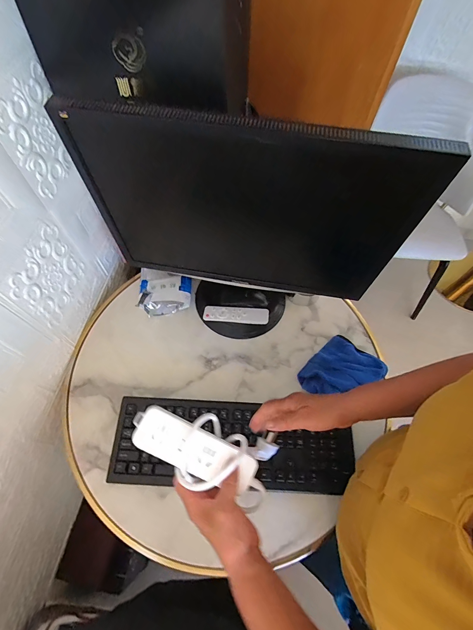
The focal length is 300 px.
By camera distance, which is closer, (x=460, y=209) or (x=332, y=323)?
(x=332, y=323)

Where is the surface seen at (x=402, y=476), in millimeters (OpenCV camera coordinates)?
(163, 159, 291)

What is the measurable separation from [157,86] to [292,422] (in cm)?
55.5

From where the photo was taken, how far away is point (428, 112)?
1.200 meters

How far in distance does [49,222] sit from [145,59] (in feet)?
1.012

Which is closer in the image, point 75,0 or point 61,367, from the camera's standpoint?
point 75,0

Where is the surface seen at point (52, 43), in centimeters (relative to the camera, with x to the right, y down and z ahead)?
(-27.1, -40.0, 43.6)

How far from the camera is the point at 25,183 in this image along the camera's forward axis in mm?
469

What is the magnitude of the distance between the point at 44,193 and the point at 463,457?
0.666 m

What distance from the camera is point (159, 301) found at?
2.230 feet

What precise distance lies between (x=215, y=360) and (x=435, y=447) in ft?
1.477

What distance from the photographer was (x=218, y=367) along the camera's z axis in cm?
65.3

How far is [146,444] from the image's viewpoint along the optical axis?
14.88 inches

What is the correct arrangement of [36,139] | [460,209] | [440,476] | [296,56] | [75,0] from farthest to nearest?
[460,209] > [296,56] > [36,139] > [75,0] > [440,476]

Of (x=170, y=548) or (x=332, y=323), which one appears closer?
(x=170, y=548)

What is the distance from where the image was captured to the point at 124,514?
0.518 m

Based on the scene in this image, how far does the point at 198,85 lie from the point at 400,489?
612mm

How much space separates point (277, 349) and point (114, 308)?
0.400 m

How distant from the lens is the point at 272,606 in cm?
31.6

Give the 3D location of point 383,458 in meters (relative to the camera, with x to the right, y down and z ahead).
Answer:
(0.200, 0.194, 0.402)

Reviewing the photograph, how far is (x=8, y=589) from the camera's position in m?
0.579

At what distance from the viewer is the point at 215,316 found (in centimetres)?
67.0

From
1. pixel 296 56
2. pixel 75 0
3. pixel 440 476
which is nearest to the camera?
pixel 440 476
